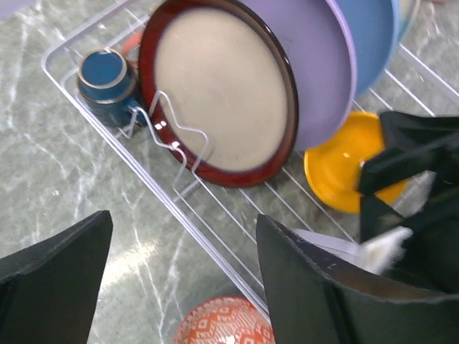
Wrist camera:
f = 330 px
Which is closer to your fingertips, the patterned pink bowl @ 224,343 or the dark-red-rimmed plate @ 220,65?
dark-red-rimmed plate
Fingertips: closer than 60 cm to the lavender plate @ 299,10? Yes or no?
yes
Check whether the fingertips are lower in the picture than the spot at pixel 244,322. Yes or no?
no
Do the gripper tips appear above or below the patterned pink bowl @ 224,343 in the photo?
above
